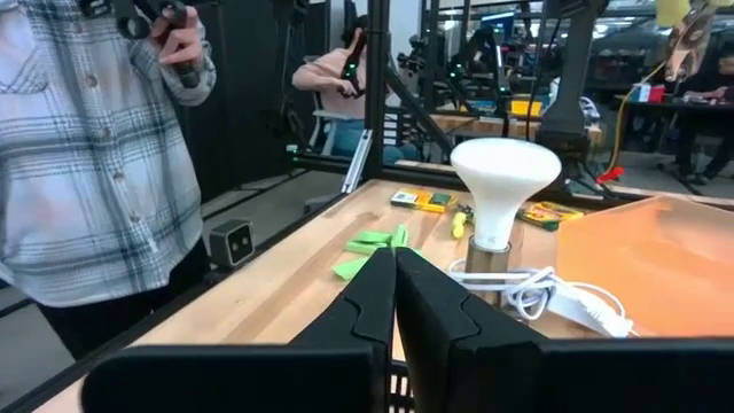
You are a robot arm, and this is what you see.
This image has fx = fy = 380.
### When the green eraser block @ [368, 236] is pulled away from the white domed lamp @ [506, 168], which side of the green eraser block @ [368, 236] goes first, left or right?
left

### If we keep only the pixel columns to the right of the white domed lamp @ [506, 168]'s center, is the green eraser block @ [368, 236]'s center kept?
no

